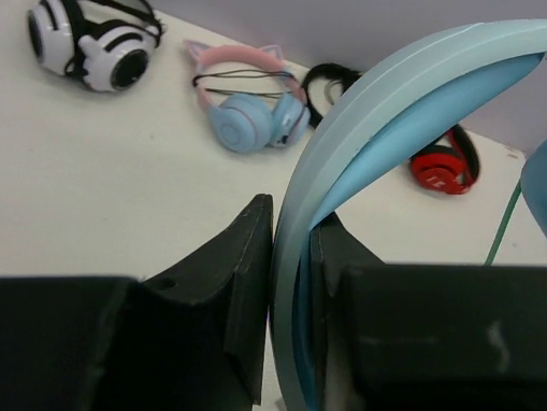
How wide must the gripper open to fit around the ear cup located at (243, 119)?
8.3 centimeters
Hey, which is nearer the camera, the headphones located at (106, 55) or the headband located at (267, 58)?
the headphones
